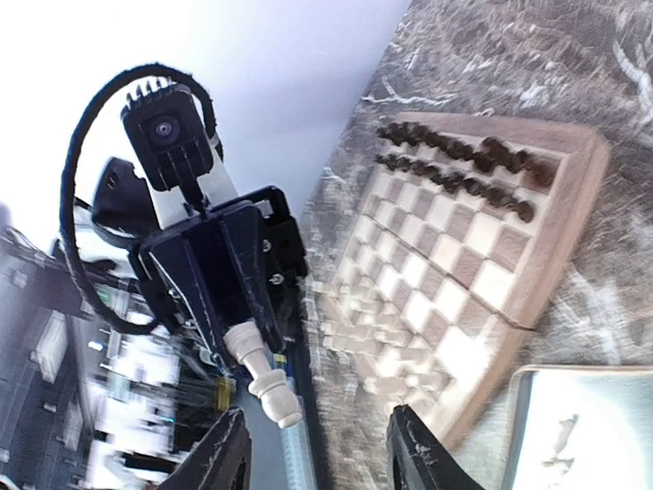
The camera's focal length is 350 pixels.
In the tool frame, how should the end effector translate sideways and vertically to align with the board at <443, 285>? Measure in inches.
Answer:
Right 4.1 in and down 2.5 in
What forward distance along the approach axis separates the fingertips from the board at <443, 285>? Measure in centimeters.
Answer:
Approx. 17.6 cm
